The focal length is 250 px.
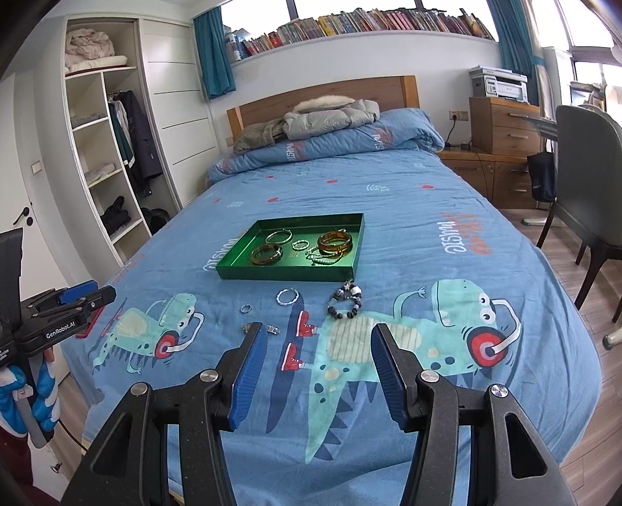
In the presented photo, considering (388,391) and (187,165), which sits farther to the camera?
(187,165)

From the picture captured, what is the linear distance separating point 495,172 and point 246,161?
5.789 feet

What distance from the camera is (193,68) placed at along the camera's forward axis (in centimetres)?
160.1

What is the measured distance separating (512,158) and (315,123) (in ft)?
4.70

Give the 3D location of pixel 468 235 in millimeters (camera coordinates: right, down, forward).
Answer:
(355, -42, 477)

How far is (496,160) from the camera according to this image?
1300mm

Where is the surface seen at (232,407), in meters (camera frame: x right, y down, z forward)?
(-0.025, 0.047, 0.063)

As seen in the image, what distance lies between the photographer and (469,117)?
4.944 ft

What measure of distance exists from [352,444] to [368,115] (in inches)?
63.06

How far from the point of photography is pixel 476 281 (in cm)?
35.8

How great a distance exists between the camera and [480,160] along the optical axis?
4.393 ft

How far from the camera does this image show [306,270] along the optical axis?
1.483 ft

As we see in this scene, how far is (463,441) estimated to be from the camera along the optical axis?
16.4 centimetres

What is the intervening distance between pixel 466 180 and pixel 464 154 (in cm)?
18.9

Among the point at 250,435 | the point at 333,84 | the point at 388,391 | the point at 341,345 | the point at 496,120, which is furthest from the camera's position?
the point at 333,84

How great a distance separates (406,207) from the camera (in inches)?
26.03

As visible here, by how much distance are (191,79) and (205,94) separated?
0.23 m

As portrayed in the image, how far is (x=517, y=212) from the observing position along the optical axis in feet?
4.64

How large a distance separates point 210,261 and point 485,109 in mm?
1935

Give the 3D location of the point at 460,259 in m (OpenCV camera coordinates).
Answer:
(0.289, 0.010, 0.416)

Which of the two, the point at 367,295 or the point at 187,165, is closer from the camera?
the point at 367,295

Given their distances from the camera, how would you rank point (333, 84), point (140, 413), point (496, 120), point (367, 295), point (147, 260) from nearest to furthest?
point (140, 413) → point (367, 295) → point (147, 260) → point (496, 120) → point (333, 84)
